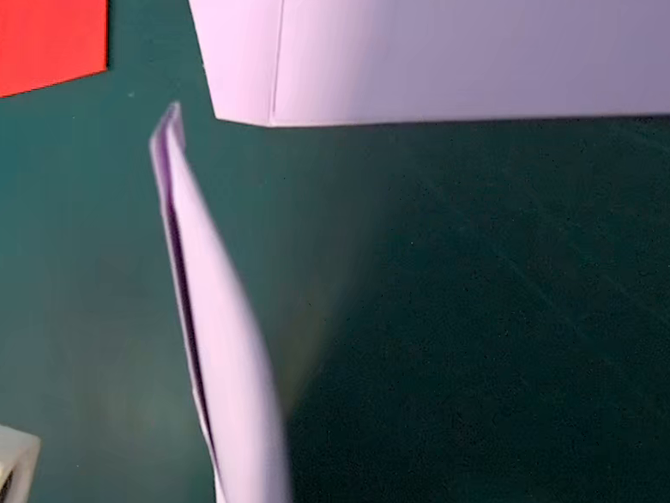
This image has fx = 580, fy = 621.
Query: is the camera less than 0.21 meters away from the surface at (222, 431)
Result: Yes
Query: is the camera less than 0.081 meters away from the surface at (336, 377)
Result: No
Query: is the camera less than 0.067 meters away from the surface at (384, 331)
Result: No
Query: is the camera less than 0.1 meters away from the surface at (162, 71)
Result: No
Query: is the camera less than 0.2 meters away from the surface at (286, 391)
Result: Yes
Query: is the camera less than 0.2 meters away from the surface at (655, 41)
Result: Yes
